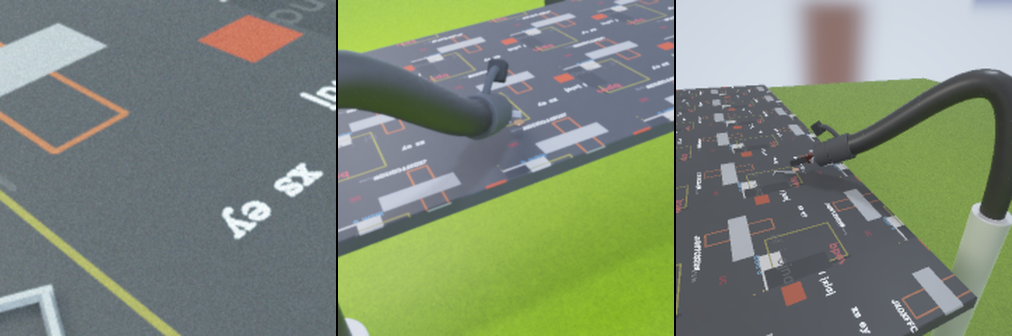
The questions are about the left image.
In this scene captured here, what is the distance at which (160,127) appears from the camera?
0.25 meters

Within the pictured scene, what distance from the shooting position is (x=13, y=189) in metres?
0.22

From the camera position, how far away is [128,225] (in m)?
0.20

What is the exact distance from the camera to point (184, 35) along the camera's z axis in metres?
0.31

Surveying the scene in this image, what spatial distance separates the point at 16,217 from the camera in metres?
0.21

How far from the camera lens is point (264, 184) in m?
0.22

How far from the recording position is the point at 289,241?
0.20m
